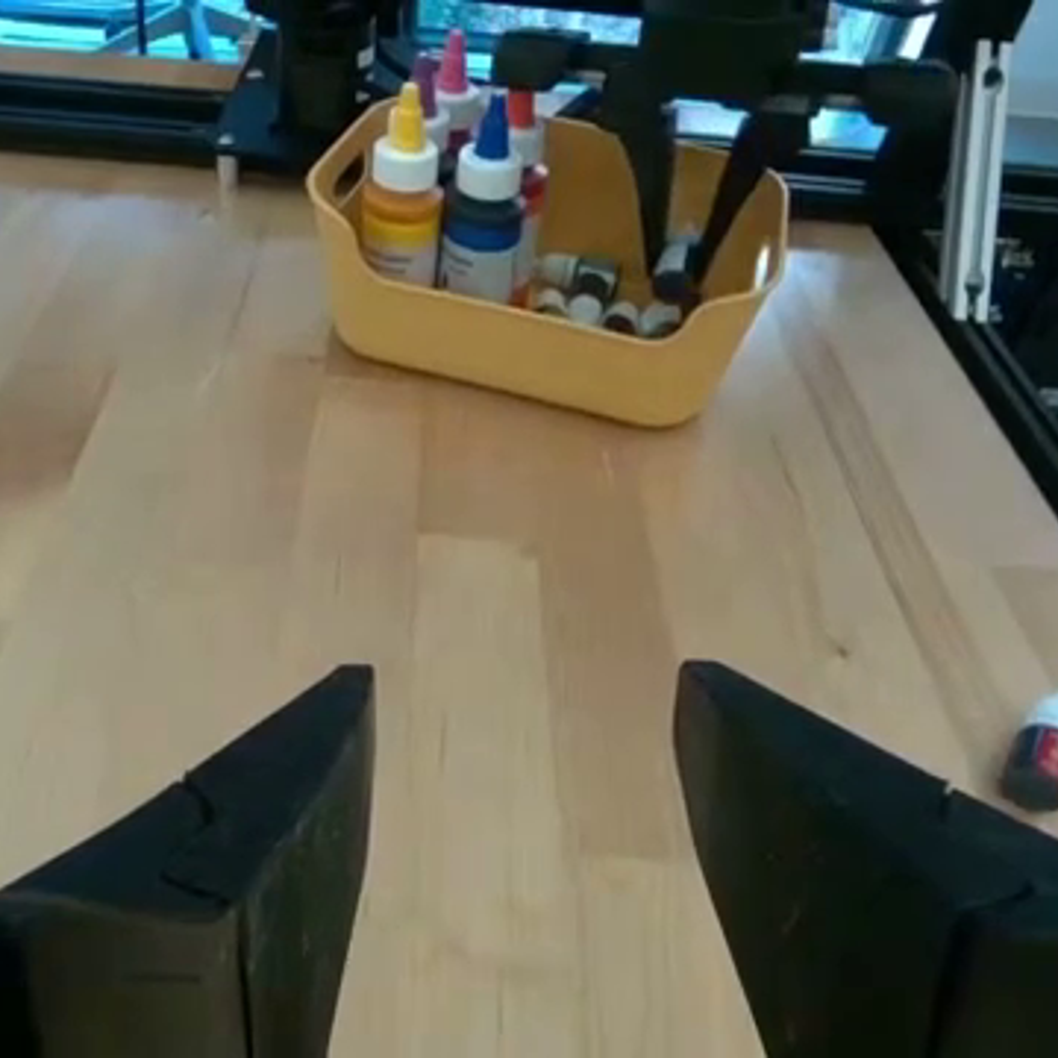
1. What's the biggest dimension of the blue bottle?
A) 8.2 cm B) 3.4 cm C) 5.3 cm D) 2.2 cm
A) 8.2 cm
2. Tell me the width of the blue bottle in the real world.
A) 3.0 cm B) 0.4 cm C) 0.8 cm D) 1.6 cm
A) 3.0 cm
